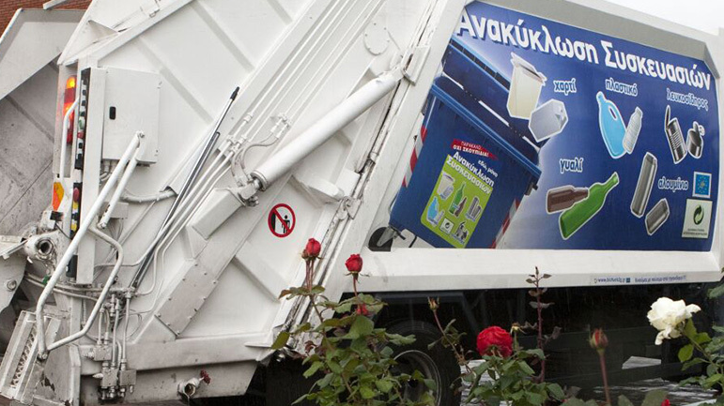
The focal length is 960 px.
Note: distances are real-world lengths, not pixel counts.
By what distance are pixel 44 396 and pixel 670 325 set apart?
3188mm

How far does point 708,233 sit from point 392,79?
152 inches

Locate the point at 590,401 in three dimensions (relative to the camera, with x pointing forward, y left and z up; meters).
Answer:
(3.20, -0.76, -0.66)

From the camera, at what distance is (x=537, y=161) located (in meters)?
6.59

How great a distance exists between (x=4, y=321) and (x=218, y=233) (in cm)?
126

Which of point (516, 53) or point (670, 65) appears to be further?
point (670, 65)

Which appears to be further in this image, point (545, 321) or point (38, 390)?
point (545, 321)

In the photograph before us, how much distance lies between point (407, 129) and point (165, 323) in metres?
1.89

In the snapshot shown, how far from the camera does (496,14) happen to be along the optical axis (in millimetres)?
6417

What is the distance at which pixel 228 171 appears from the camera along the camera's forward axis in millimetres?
5151

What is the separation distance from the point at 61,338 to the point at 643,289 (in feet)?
16.1

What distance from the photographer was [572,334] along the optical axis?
23.6ft

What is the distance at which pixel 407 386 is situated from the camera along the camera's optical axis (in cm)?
581

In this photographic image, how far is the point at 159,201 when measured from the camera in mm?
4932

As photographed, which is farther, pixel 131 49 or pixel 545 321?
pixel 545 321

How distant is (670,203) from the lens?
779 centimetres

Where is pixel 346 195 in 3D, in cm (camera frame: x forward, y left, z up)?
(555, 9, 4)

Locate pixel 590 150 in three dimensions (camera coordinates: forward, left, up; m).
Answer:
(7.00, -1.66, 0.38)

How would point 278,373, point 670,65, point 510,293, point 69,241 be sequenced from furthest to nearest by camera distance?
1. point 670,65
2. point 510,293
3. point 278,373
4. point 69,241

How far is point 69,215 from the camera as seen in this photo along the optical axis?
15.3 ft

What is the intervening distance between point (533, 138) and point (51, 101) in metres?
3.24

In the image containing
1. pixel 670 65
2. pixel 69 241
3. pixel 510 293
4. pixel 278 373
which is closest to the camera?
pixel 69 241

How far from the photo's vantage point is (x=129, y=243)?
484cm
